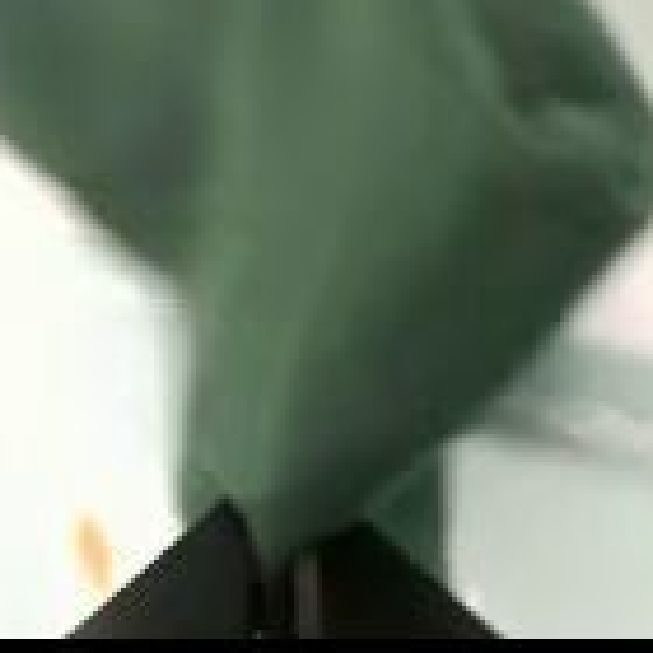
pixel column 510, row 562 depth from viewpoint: 27.0cm
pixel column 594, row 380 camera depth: 23.9cm
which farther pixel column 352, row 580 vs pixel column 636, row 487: pixel column 636, row 487
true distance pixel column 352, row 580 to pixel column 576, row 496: 11.5cm
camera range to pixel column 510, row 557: 26.9cm
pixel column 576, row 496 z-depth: 25.2cm
